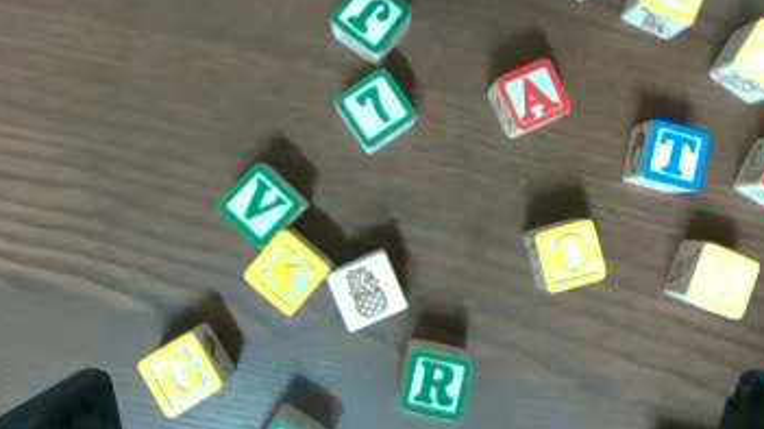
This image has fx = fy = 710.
(1) If the gripper drifted off the yellow cube at x=288, y=271 and ended up over the red-edged cube at x=530, y=99, which way did it drift, right or left?
A. right
B. left
Solution: A
(2) Suppose the picture is mirrored left-to-right. Is the red-edged cube at x=530, y=99 then to the left or right of the block at x=762, y=55?
A. right
B. left
Solution: A
(3) Scanning the photo from the right edge inward, does the block at x=762, y=55 show up later than the yellow cube at x=288, y=271?
A. no
B. yes
Solution: A
(4) If pixels are streamed from the bottom row upward, does the block at x=762, y=55 arrive before the yellow cube at x=288, y=271?
A. no
B. yes
Solution: A
(5) If you convert top-origin pixel y to y-up coordinates using y' = height - y, which has the larger y', the yellow cube at x=288, y=271 or the block at x=762, y=55?
A. the block
B. the yellow cube
Solution: A
